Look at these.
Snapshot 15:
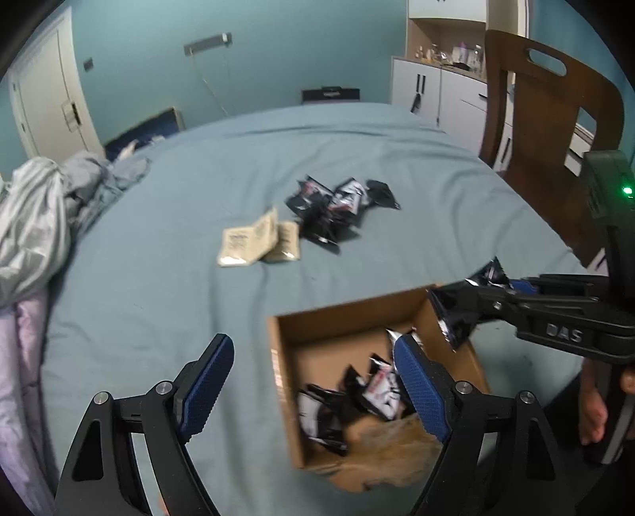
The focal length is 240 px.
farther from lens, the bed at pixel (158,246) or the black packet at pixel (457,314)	the bed
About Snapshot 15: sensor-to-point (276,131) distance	0.643 meters
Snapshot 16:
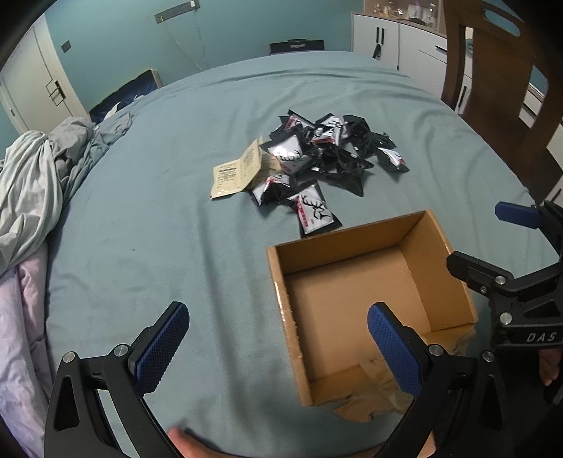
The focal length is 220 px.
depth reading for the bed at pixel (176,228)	0.280 meters
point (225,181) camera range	0.313 meters
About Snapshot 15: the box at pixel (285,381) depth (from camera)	0.169 meters
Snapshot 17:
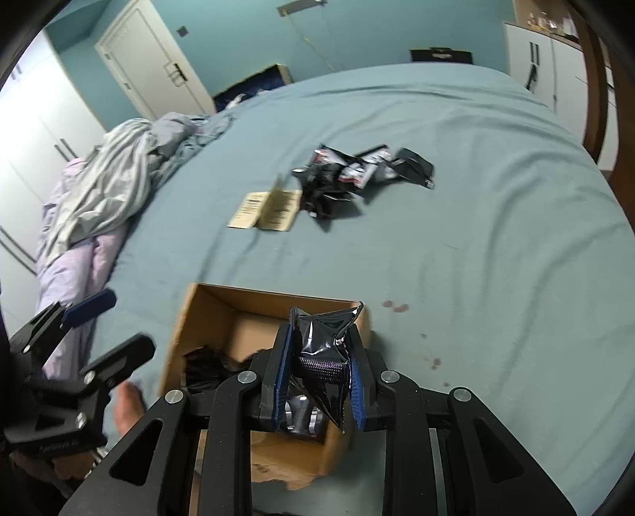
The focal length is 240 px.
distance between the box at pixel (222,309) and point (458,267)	0.266 meters
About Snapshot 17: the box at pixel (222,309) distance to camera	0.266 meters
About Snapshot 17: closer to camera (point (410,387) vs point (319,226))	point (410,387)
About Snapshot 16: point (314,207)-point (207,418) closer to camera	point (207,418)
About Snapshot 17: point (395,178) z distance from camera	0.324 meters
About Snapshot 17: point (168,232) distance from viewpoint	0.455 meters
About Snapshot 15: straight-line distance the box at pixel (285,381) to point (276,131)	0.693 meters
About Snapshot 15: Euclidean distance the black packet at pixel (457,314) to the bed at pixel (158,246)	0.437 meters
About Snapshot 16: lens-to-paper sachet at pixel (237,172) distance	0.320 meters
